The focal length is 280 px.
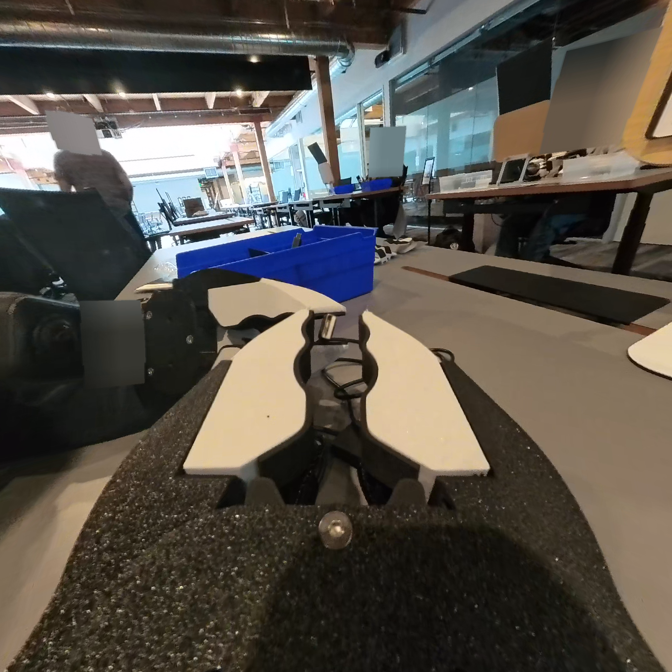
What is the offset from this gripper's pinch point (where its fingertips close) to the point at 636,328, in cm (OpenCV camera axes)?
(31.1, 0.2, 14.9)

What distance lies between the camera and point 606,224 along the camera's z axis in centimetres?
184.1

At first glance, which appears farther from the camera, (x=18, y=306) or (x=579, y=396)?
(x=579, y=396)

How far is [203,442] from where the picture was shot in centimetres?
6.7

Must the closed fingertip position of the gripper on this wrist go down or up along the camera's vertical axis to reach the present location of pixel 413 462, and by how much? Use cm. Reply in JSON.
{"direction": "down", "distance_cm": 3.8}

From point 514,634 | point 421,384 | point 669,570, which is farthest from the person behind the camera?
point 669,570

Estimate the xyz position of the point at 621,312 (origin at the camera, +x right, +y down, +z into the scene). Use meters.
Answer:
(0.325, -0.027, 0.322)

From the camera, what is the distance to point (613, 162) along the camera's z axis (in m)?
1.275

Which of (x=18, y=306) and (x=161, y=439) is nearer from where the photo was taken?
(x=161, y=439)

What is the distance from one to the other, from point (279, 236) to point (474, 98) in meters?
4.903

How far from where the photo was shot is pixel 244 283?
0.179 m

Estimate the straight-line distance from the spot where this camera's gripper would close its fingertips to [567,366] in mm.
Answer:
236

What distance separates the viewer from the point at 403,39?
4.424 m

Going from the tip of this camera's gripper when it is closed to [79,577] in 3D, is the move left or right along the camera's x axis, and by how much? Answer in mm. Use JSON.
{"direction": "left", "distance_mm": 42}

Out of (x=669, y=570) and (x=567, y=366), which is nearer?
(x=669, y=570)

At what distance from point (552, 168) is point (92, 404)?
215.8 cm

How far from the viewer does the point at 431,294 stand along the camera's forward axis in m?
0.445

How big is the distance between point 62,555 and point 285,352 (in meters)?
0.196

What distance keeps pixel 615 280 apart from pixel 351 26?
6.050m

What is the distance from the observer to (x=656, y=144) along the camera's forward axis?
250mm

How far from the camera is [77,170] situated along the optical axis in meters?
2.019

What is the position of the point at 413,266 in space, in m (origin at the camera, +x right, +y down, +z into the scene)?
(0.167, -0.150, 0.604)

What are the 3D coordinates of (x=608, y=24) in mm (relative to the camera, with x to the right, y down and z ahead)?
(2523, -2879, 2607)

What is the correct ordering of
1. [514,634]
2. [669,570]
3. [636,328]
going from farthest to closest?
[636,328], [669,570], [514,634]

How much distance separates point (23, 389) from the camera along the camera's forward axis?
0.719 ft

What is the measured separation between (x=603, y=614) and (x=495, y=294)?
1.415 ft

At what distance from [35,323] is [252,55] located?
5.833m
